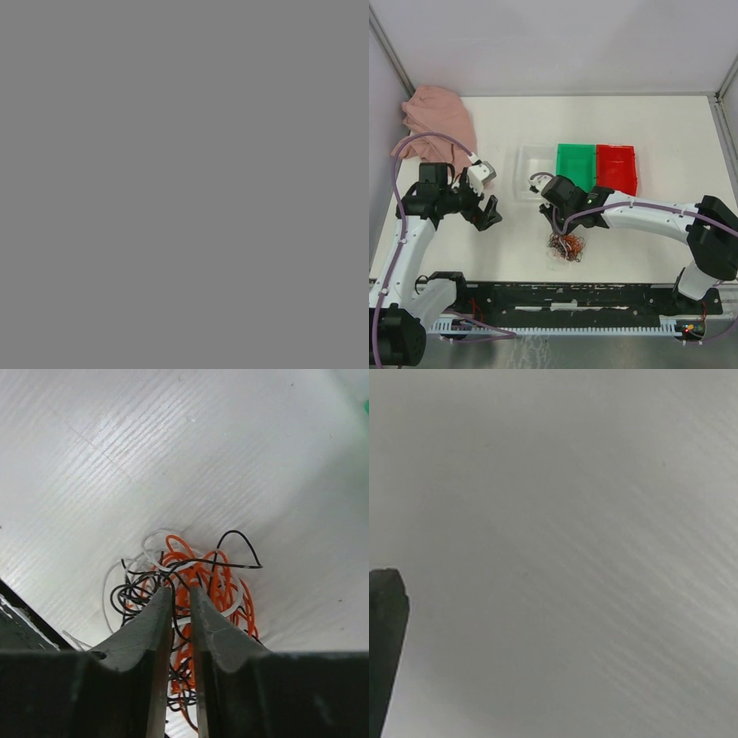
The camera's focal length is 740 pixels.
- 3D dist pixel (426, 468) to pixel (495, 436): 2.8 centimeters
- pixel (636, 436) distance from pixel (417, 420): 8.2 centimeters
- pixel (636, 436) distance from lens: 27.5 centimeters
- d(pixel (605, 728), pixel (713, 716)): 4.2 centimeters
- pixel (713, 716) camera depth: 28.5 centimeters
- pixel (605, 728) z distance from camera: 28.5 centimeters
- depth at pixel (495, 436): 27.5 centimeters
